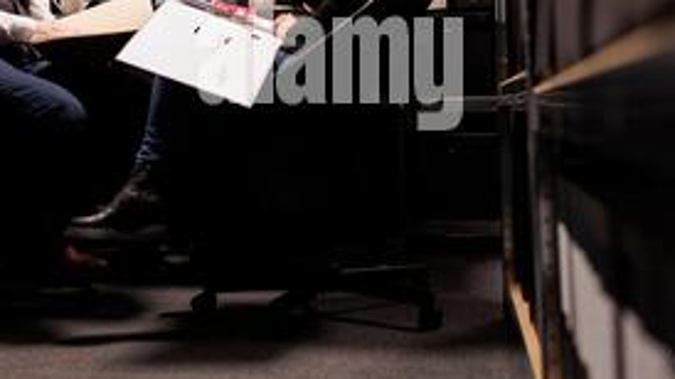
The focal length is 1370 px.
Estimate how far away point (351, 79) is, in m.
3.156
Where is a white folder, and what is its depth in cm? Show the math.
Pixel: (203, 52)
Edge pixels: (134, 35), (272, 67)
Span in pixels = √((272 - 134)² + (67 - 35)²) = 142 px
Actual span ≈ 32.4 cm
Distance from the camera = focal length · actual span / span in pixels = 1370 · 32.4 / 142 = 312.6 cm
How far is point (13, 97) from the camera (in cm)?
338.0
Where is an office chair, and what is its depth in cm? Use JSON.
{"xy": [311, 193], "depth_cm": 321.1}
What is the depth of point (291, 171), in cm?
320.5
